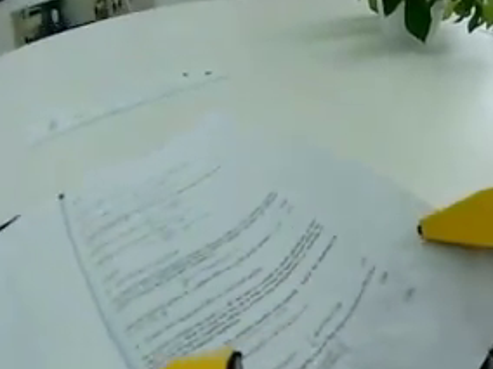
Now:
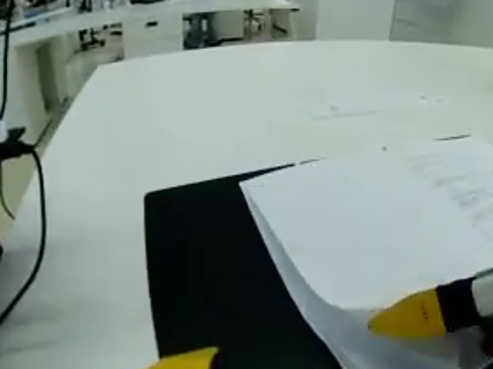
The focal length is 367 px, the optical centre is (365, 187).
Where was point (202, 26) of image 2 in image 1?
[52, 17]
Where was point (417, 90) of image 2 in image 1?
[184, 63]
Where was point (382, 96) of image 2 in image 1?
[128, 83]
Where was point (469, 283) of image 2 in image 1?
moved
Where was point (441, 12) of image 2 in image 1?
out of view
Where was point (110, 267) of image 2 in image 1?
out of view
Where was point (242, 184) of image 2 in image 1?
out of view
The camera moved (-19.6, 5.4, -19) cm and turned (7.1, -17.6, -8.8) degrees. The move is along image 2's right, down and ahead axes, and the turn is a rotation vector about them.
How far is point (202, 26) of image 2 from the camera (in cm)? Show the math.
In image 1: (52, 17)
Lens distortion: too large to triangulate
Estimated depth: about 409.0 cm
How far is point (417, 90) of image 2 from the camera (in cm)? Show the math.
In image 1: (184, 63)
Lens distortion: too large to triangulate
Estimated depth: about 75.1 cm
